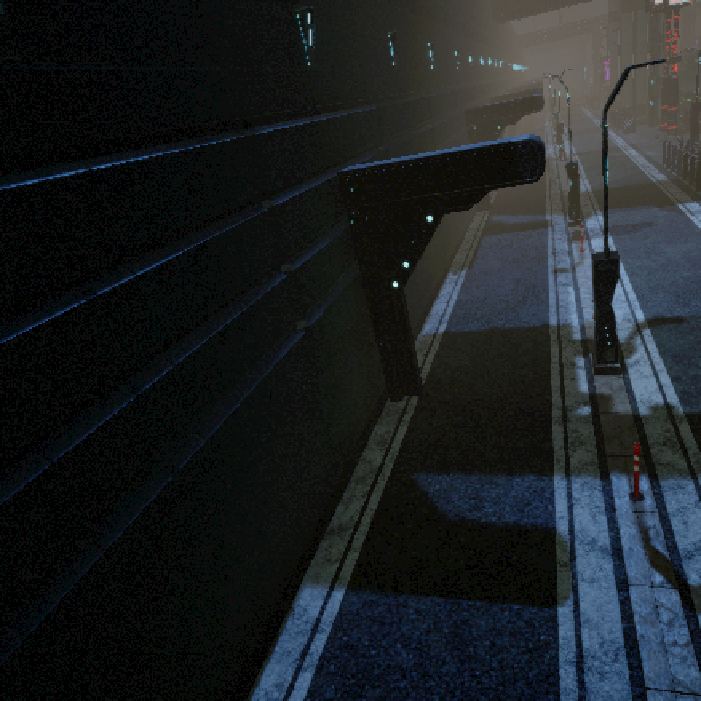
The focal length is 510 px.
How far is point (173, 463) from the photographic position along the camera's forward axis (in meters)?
5.27

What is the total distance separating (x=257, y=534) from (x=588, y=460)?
536 cm

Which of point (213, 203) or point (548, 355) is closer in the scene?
point (213, 203)

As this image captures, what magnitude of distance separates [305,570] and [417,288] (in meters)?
9.35

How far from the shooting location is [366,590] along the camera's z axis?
7045 mm

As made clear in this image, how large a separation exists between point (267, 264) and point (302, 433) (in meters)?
2.71

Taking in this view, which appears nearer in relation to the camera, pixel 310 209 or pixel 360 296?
pixel 310 209

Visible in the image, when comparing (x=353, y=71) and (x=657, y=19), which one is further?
(x=657, y=19)

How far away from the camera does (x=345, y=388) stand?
9.70 m

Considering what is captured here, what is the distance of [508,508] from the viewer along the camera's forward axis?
769 cm

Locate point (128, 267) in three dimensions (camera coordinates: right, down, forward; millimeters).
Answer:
(-2035, -770, 4918)

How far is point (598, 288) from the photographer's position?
945cm

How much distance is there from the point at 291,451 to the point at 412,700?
3531mm

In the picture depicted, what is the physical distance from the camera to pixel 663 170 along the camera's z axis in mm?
25782

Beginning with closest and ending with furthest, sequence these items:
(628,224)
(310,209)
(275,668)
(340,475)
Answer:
(275,668) < (310,209) < (340,475) < (628,224)

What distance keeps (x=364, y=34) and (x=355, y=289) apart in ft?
21.4

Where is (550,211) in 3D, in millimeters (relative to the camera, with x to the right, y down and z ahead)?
(9359, -6487, 23157)

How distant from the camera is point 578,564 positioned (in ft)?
21.4

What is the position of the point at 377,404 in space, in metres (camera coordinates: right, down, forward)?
(0.64, 1.21, 11.36)

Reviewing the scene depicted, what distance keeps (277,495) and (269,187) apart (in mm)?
4306

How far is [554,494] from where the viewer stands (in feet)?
25.3

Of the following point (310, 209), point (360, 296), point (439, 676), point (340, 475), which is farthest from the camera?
point (360, 296)

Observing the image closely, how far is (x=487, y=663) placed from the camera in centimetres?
572
